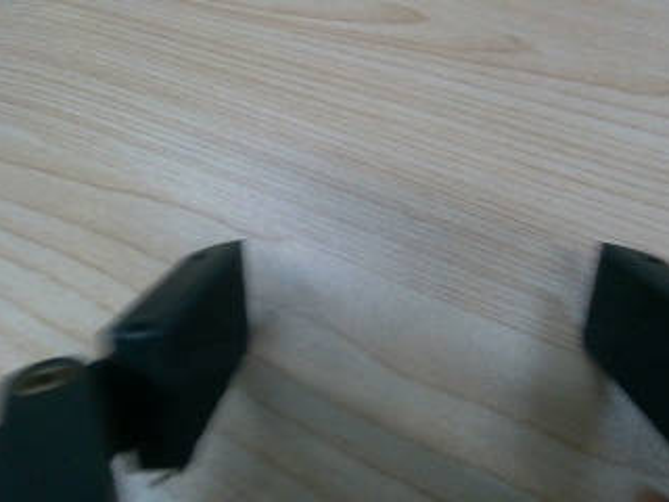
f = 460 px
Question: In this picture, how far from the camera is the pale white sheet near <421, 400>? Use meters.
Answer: 0.095 m.

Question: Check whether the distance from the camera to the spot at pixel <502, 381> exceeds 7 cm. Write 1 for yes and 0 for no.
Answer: 1

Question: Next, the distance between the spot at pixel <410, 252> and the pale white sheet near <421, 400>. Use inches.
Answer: 1.4 in.

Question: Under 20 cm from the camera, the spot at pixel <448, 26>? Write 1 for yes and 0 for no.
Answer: 1

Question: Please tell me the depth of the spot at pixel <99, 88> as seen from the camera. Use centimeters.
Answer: 14.5 cm.

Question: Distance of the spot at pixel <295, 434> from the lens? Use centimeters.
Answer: 9.4 cm.

